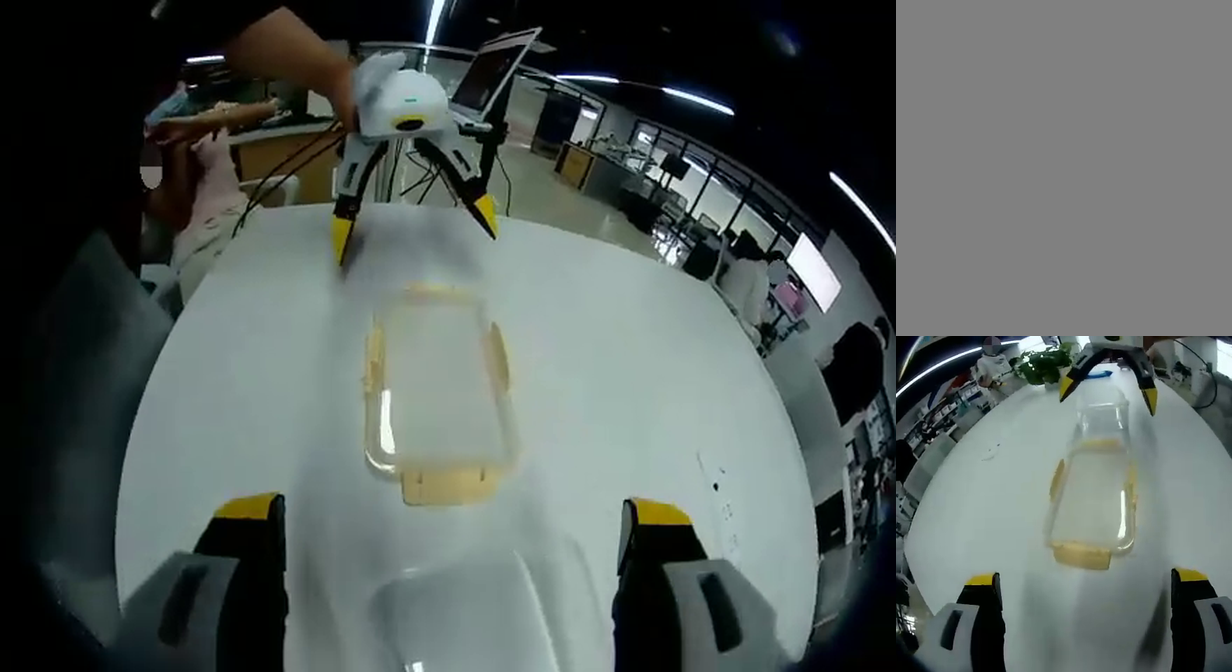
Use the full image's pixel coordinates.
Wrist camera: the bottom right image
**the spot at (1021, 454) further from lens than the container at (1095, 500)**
yep

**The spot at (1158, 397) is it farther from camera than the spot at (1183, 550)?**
yep

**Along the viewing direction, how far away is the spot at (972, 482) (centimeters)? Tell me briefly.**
I'd estimate 32.7 centimetres.

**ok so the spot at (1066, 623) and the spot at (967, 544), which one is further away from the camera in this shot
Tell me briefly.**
the spot at (967, 544)

